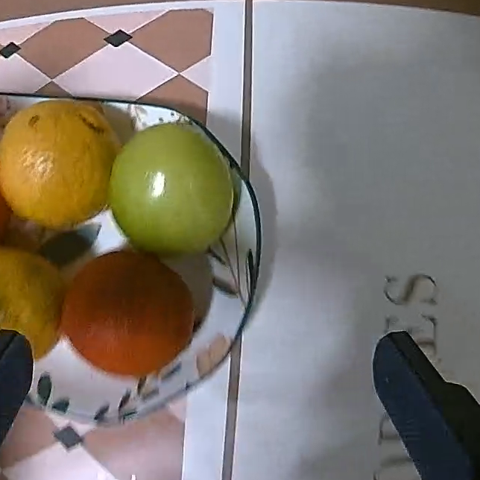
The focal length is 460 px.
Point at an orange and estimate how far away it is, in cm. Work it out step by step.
Pixel: (127, 309)
Opposite edges: (82, 268), (173, 358)
Span in the image = sqrt((173 - 82)**2 + (358 - 268)**2) = 128 px
True span ~ 5.3 cm
Distance = focal length * true span / span in the image = 460 * 5.3 / 128 = 19.0 cm
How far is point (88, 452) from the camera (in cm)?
21.2
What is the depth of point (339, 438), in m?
0.199
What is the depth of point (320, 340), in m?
0.215
